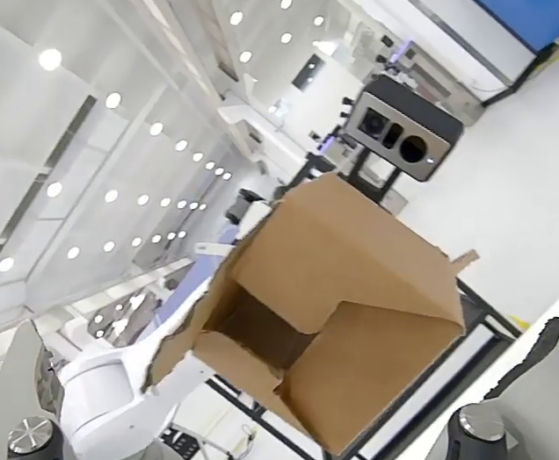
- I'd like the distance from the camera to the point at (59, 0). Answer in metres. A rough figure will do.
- 4.0m
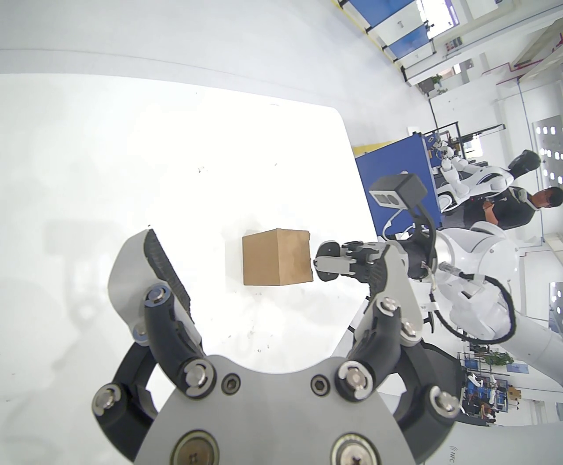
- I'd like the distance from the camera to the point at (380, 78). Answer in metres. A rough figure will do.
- 3.8m
